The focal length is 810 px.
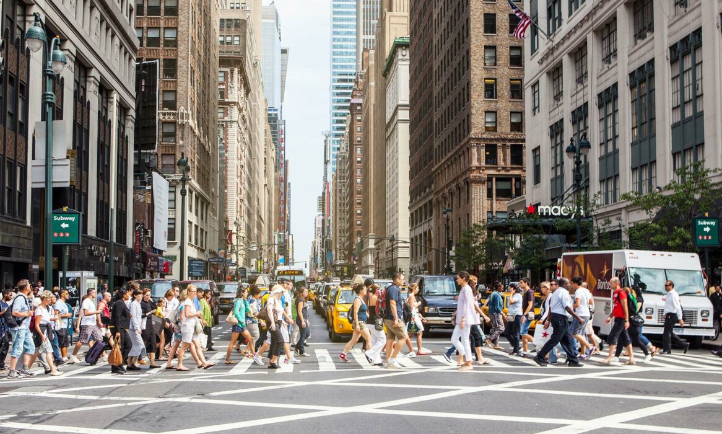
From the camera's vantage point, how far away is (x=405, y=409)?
11137mm

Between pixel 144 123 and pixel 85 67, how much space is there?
1843cm

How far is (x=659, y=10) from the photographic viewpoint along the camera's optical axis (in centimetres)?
3880

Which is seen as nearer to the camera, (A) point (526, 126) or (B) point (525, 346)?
(B) point (525, 346)

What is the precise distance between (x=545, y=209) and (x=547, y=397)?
3733 cm

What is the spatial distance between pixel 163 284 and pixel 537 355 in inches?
772

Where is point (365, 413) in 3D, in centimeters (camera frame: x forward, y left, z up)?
(1079, -6, -261)

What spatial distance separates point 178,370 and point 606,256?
13456mm

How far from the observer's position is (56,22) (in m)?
38.1

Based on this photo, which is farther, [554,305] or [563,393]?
[554,305]

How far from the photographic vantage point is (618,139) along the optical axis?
4379 cm

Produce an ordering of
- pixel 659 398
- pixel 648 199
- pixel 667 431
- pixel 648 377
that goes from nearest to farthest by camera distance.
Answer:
pixel 667 431 → pixel 659 398 → pixel 648 377 → pixel 648 199

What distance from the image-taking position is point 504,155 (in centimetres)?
7483

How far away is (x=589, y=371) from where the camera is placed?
16.3 m

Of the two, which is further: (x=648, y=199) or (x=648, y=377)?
(x=648, y=199)

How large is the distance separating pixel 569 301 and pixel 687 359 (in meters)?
4.49

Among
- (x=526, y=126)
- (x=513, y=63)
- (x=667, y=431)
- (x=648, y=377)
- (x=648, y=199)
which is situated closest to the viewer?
(x=667, y=431)

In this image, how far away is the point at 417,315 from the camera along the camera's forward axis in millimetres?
21152

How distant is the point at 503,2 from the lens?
74930 mm

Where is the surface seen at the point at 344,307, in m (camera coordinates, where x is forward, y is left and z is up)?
(26.26, 0.53, -2.92)

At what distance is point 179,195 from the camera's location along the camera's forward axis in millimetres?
78981

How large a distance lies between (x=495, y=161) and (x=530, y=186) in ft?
50.4

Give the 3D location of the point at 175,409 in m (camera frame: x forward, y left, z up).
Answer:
(11.31, 2.59, -2.68)
